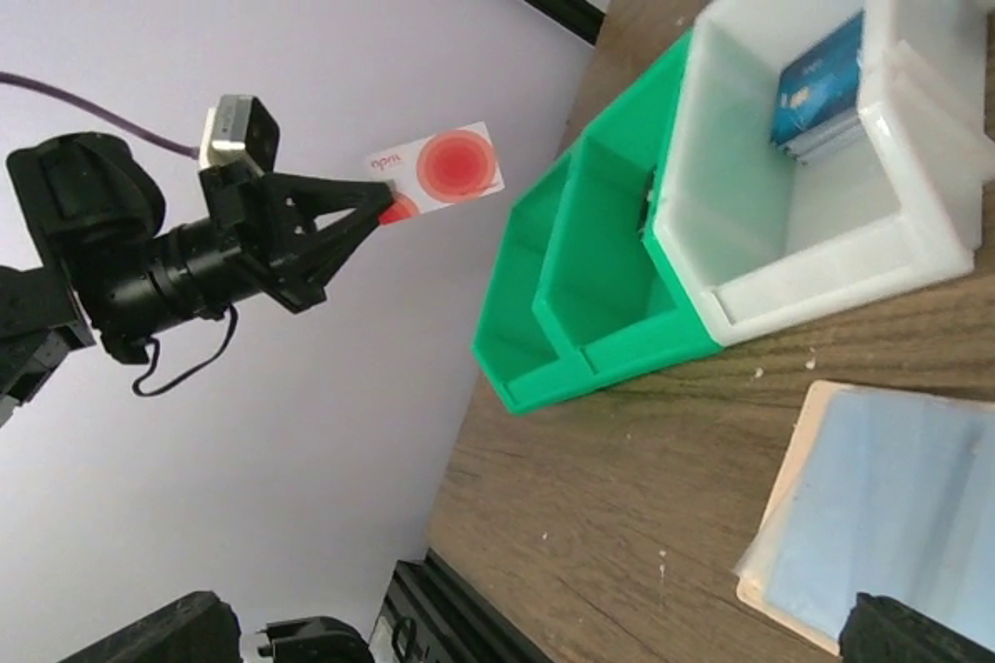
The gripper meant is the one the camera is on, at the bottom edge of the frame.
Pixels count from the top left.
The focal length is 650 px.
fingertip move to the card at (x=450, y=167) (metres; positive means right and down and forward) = [-0.059, -0.029, +0.383]
